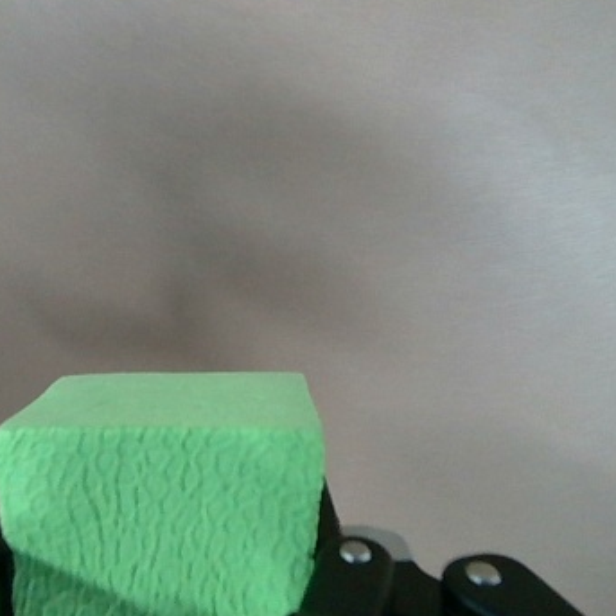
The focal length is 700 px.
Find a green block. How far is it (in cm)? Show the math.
Position in the image: (158, 492)
Opposite edges: (0, 518), (316, 518)
Size in pixels = 316 − 0 = 316 px
True size ≈ 5.5 cm
Distance from the camera = focal length × true size ÷ size in pixels = 700 × 5.5 ÷ 316 = 12.2 cm
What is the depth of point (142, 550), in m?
0.118
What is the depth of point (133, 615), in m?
0.118
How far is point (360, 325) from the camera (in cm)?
28.6
